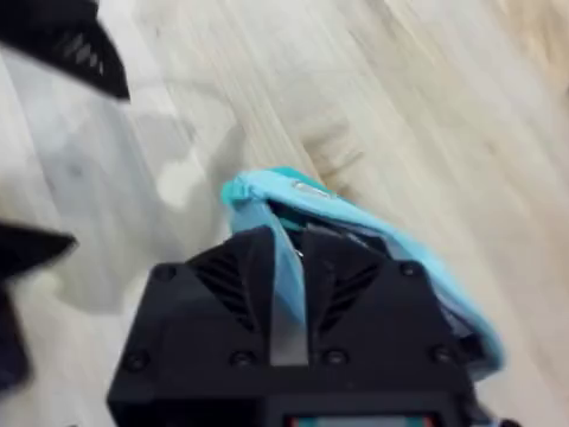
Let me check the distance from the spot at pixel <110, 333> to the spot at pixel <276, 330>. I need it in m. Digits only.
0.140

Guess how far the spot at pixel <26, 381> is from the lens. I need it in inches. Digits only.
14.1

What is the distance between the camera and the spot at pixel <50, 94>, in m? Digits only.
0.424

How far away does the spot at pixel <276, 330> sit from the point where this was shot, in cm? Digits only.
35.9

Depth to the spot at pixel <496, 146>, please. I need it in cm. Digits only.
38.0

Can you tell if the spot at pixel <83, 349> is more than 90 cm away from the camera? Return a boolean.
false

